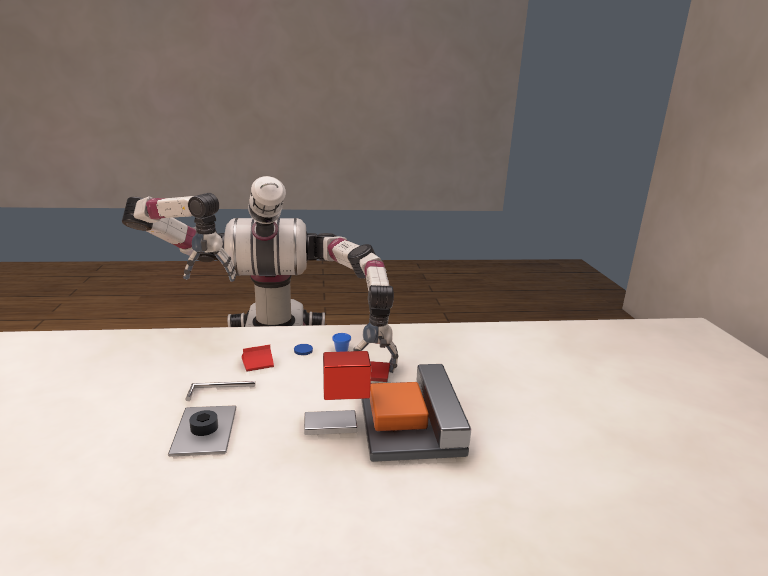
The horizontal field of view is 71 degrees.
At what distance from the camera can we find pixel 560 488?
125.5 cm

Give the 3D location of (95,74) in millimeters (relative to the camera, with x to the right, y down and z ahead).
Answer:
(-3218, -2382, 5959)

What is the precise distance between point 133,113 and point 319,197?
2326 millimetres

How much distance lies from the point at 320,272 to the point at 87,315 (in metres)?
1.83

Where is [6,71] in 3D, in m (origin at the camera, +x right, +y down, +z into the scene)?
(-4.128, -2.368, 5.842)

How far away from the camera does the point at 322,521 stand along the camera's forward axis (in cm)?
113.6

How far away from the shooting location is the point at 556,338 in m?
1.98

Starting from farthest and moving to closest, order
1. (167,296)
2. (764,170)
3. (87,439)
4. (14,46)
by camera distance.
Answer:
1. (14,46)
2. (167,296)
3. (764,170)
4. (87,439)

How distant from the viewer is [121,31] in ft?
19.14

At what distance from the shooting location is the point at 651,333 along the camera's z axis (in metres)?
2.05

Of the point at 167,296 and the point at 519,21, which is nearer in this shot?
the point at 167,296

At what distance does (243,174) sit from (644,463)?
6.02 metres

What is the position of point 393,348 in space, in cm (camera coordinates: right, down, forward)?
(3.0, 18.9, 167.2)

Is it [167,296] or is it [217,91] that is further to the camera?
[217,91]

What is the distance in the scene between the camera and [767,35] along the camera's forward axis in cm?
284.9

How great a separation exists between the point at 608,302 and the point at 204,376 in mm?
3590

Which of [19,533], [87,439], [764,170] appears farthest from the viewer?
[764,170]

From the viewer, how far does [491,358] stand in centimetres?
182.2

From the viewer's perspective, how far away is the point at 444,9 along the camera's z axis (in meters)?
6.15

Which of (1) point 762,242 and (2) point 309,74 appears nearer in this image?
(1) point 762,242

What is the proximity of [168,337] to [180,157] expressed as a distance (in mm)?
5131

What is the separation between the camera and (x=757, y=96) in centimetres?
291.7

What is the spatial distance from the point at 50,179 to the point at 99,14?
1962 mm
